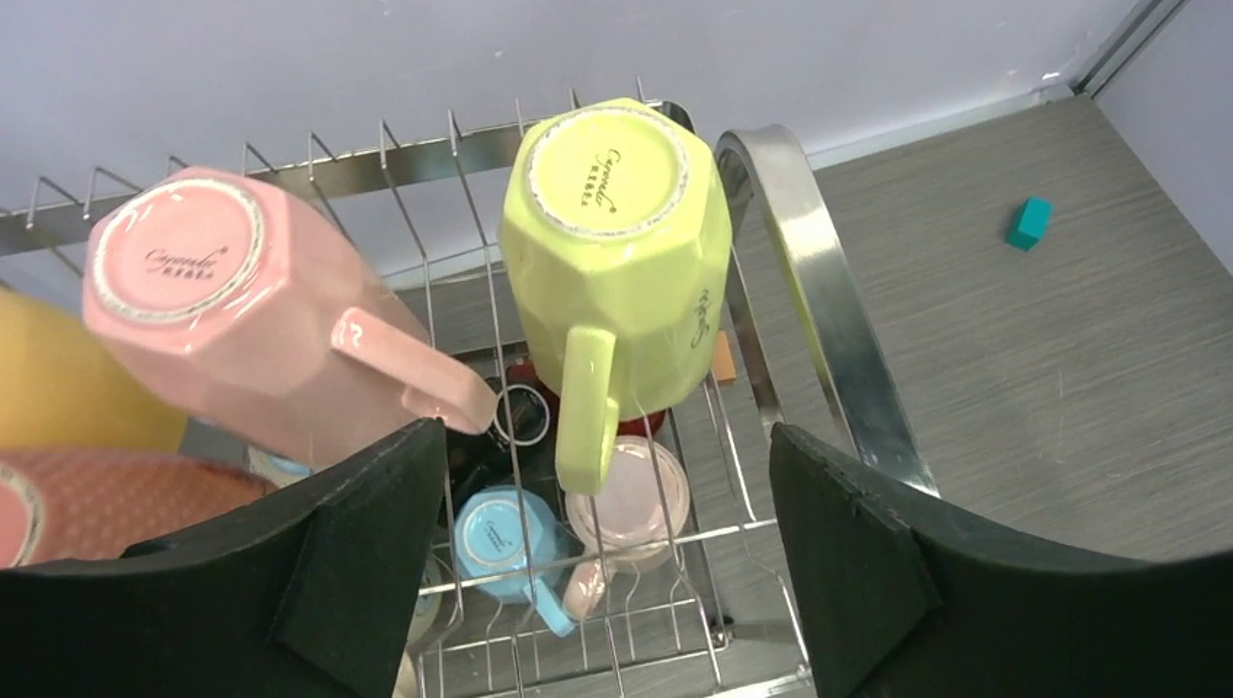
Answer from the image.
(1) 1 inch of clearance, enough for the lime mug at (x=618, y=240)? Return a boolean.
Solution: false
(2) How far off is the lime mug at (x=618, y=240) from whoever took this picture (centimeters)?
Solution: approx. 17.2 centimeters
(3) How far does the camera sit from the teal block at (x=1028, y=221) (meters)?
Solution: approx. 0.672 meters
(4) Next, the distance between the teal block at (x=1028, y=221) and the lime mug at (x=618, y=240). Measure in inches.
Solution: approx. 26.7 inches
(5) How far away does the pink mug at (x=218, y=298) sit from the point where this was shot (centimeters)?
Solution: approx. 16.9 centimeters
